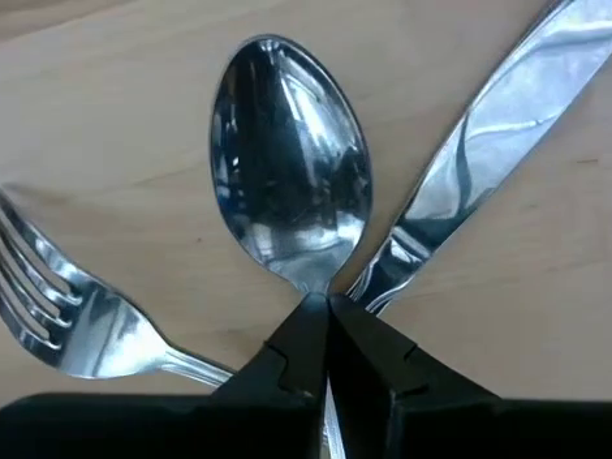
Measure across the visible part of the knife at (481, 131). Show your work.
Real size: about 1.8 cm
Endpoints: (462, 115), (517, 162)
Size in pixels = sqrt((517 - 462)^2 + (162 - 115)^2) = 72 px
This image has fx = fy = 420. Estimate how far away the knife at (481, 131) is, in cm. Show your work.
Depth = focal length * real size / size in pixels = 420 * 1.8 / 72 = 10.5 cm
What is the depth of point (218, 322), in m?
0.122
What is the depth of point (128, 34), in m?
0.112
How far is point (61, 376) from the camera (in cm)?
13.2
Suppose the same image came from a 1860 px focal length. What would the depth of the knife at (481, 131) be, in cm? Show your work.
Depth = focal length * real size / size in pixels = 1860 * 1.8 / 72 = 46.5 cm
